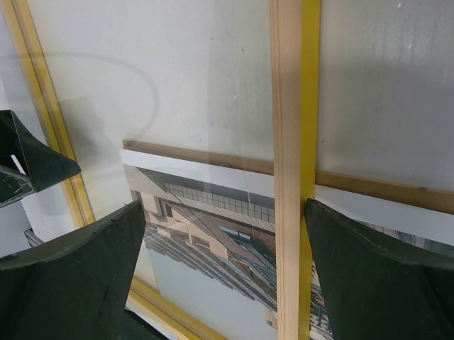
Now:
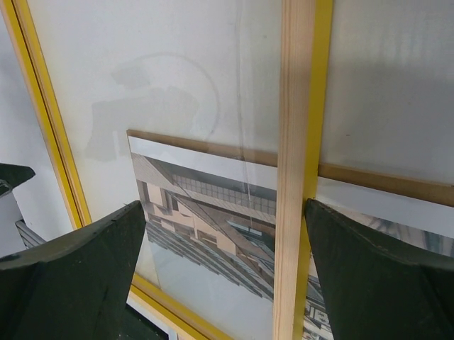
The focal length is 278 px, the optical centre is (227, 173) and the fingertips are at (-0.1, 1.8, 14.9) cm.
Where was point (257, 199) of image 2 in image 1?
[247, 205]
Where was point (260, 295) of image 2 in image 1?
[252, 299]
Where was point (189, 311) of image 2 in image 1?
[187, 315]
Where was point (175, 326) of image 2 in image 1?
[176, 331]
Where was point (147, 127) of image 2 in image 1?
[140, 137]
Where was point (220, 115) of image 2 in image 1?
[213, 124]
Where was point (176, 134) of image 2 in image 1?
[169, 144]
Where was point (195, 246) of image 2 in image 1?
[190, 251]
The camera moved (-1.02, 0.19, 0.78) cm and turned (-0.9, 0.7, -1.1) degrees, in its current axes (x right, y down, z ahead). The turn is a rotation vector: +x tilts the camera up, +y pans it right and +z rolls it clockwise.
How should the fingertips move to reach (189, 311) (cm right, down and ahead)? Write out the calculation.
Same point in image 1: (187, 315)
Lens distortion: small
Without the rotation = (187, 315) rotated by (0.9, -0.7, 1.1) degrees = (181, 309)
Shift in x = 181 − 189 = -8 px, too small to triangulate
Depth by eye ≈ 30.7 cm
Right of the camera = (x − centre x) × depth / focal length = (189 − 227) × 30.7 / 278 = -4.2 cm
Down from the camera = (y − centre y) × depth / focal length = (311 − 173) × 30.7 / 278 = 15.2 cm
From the fingertips = (right, down, depth) − fingertips = (-4.2, 15.2, 30.7) − (-0.1, 1.8, 14.9) = (-4.1, 13.4, 15.8) cm
Between the fingers? no
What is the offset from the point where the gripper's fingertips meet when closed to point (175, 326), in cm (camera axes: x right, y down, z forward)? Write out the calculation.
Same point in image 1: (176, 331)
Lens distortion: small
Without the rotation = (176, 331) rotated by (0.9, -0.7, 1.1) degrees = (170, 325)
Shift in x = 170 − 175 = -5 px, too small to triangulate
Depth by eye ≈ 31.3 cm
Right of the camera ≈ -5.9 cm
Down from the camera ≈ 17.4 cm
From the fingertips = (right, down, depth) − fingertips = (-5.9, 17.4, 31.3) − (-0.1, 1.8, 14.9) = (-5.8, 15.6, 16.4) cm
Between the fingers? no
